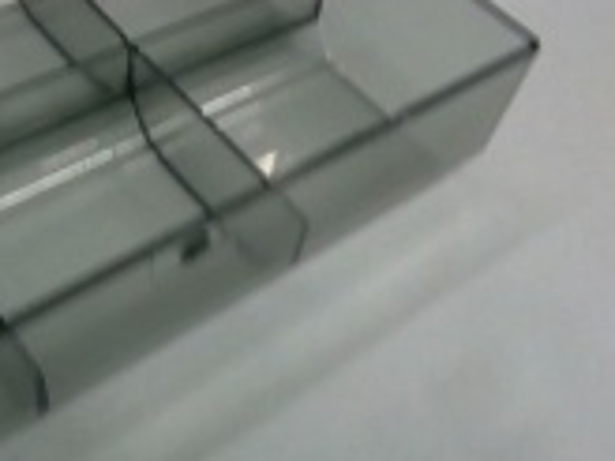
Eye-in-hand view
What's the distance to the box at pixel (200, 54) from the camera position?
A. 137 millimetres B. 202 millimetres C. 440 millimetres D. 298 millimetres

B

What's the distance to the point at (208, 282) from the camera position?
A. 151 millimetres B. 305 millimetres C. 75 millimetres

A

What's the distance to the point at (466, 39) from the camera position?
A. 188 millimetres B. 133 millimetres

A

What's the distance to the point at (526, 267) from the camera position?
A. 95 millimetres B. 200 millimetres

B

